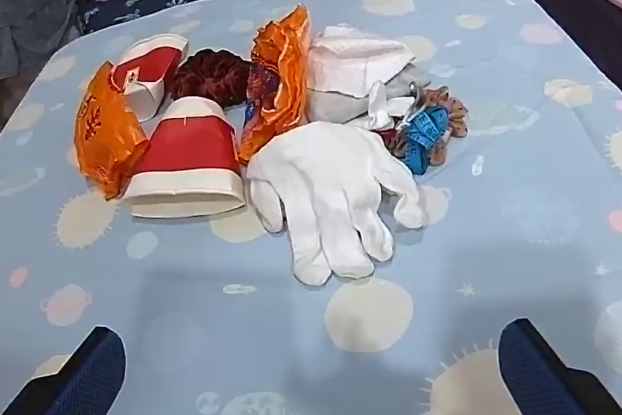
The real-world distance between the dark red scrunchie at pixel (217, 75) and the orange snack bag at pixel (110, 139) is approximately 5.2 inches.
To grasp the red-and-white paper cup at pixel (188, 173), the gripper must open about 2.9 inches.
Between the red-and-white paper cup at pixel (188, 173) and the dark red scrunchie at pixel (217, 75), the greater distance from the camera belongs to the dark red scrunchie.
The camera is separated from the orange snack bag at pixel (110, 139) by 12.8 inches.
